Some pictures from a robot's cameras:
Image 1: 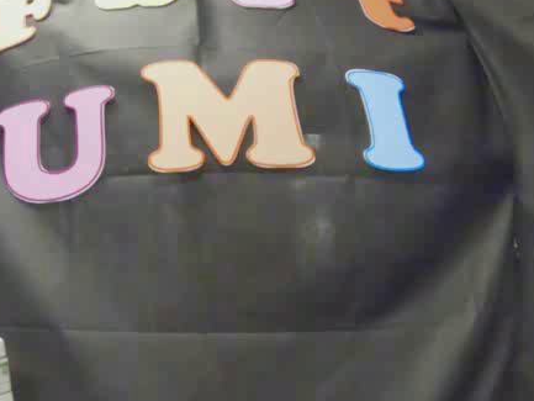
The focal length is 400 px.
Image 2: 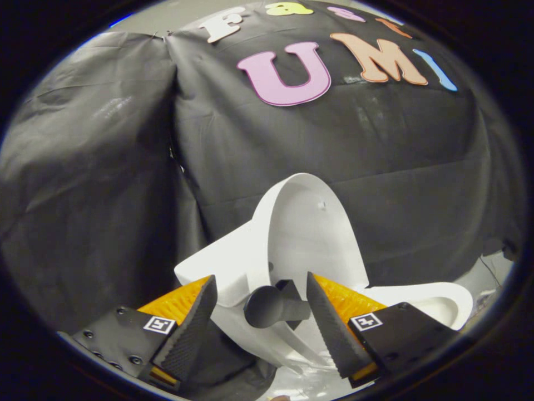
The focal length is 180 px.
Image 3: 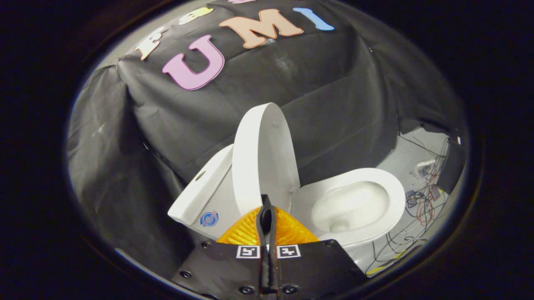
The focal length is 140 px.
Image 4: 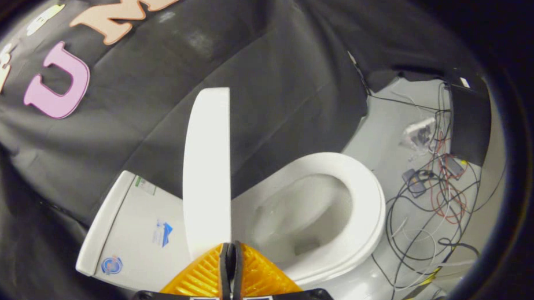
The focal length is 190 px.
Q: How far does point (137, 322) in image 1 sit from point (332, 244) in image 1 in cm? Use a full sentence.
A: Point (137, 322) in image 1 lies at a distance from point (332, 244) in image 1 of about 44.6 cm.
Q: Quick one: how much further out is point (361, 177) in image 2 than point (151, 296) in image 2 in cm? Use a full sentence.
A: Along the depth axis, point (361, 177) in image 2 lies beyond point (151, 296) in image 2 by 21.0 cm.
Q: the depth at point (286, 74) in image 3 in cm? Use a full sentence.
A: The depth of point (286, 74) in image 3 is 51.5 cm.
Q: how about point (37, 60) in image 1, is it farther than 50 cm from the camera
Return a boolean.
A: true
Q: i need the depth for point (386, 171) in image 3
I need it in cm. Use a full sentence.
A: The distance between the lens and point (386, 171) in image 3 is 31.4 cm.
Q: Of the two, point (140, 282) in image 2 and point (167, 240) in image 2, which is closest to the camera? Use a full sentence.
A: When point (140, 282) in image 2 and point (167, 240) in image 2 are compared by distance to the camera, the closer is point (140, 282) in image 2.
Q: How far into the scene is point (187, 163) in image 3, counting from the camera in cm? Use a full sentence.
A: Point (187, 163) in image 3 sits 60.6 cm from the camera.
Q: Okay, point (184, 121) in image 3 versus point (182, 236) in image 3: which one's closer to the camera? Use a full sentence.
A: Depth-wise, of point (184, 121) in image 3 and point (182, 236) in image 3, the nearer is point (182, 236) in image 3.
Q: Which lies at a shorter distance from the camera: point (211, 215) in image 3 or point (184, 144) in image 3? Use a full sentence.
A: Of point (211, 215) in image 3 and point (184, 144) in image 3, the one in front from the camera's view is point (211, 215) in image 3.
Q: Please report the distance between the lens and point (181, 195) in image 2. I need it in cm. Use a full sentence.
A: Point (181, 195) in image 2 appears at a camera distance of 55.0 cm.
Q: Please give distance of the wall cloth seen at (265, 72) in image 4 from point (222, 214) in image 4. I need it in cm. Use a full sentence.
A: Between the wall cloth seen at (265, 72) in image 4 and point (222, 214) in image 4, the distance is 68.0 cm.
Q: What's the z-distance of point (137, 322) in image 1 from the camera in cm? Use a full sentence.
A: From where the picture was taken, point (137, 322) in image 1 is about 74.8 cm away.
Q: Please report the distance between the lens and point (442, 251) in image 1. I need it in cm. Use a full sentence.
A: The depth of point (442, 251) in image 1 is 89.1 cm.
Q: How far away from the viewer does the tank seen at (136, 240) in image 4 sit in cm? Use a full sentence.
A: As far as I can tell, the tank seen at (136, 240) in image 4 is 28.5 cm from the camera.
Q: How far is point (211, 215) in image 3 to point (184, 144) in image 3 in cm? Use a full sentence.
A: In the real scene, point (211, 215) in image 3 and point (184, 144) in image 3 are separated by 48.3 cm, point to point.
